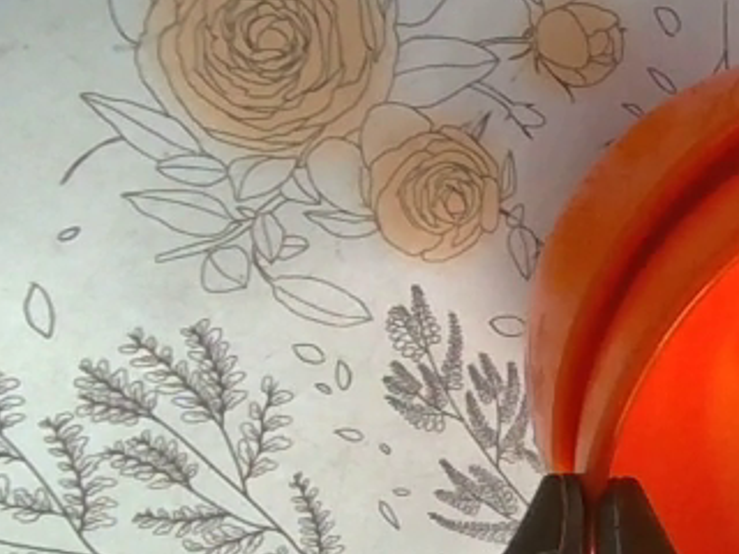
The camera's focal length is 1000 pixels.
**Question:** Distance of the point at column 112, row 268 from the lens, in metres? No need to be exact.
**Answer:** roughly 0.19 metres

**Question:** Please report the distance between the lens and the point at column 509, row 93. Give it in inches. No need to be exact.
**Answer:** roughly 8 inches

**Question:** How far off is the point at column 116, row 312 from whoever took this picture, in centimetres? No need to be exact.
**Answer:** roughly 19 centimetres

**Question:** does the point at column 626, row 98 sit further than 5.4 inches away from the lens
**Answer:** yes

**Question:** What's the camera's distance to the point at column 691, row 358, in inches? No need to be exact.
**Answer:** roughly 6 inches

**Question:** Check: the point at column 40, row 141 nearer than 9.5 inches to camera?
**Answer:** yes

